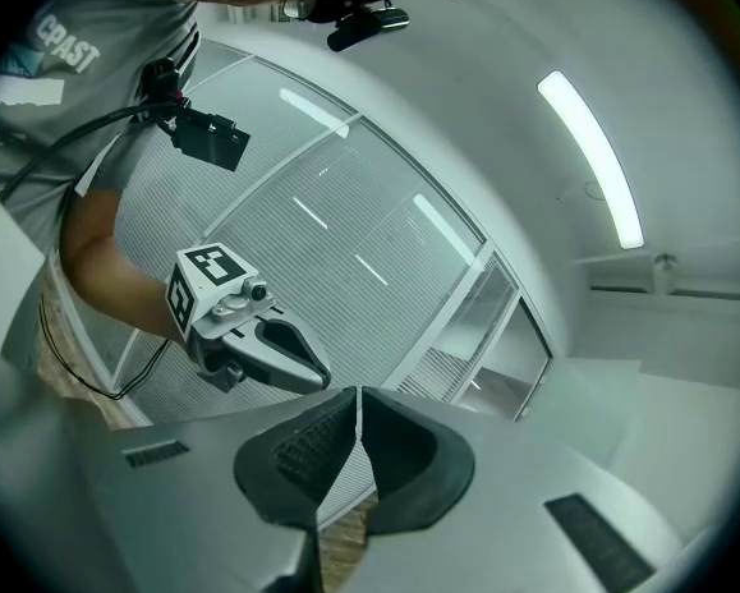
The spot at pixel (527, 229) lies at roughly 1.42 meters from the camera.
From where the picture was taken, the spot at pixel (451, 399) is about 1.19 meters away.
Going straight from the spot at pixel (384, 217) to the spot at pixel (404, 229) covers 0.14 meters.
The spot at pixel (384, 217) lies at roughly 1.10 meters from the camera.
